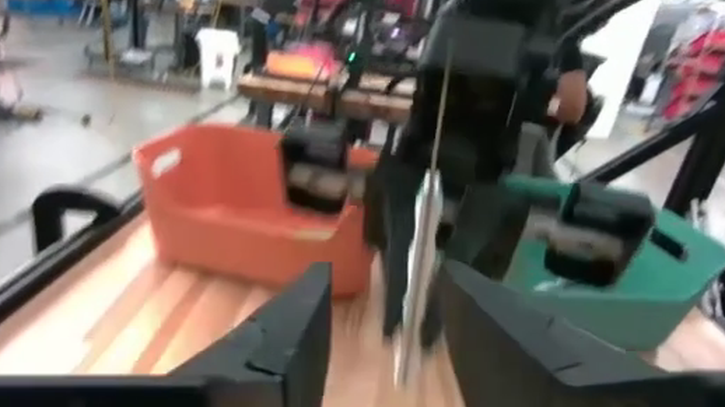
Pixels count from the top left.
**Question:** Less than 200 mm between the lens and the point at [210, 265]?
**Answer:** No

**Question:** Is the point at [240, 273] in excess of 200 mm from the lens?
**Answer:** Yes

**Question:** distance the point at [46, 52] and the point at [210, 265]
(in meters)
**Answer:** Somewhere around 6.061 m.

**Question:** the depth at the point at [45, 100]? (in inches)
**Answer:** Roughly 156.7 in.

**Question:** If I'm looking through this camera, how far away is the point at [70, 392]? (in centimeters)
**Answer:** Around 3.4 cm.

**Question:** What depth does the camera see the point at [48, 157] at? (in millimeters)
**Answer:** That's 2904 mm.

